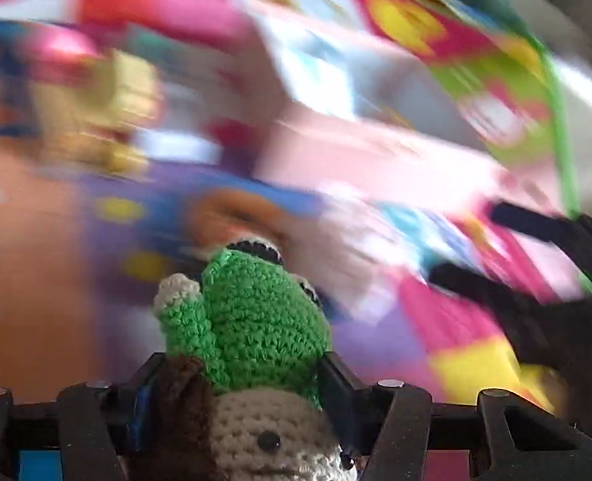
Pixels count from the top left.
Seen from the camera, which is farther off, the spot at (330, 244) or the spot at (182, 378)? spot at (330, 244)
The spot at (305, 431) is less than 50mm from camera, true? No.
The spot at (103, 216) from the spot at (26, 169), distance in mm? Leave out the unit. 60
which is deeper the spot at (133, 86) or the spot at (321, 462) spot at (133, 86)
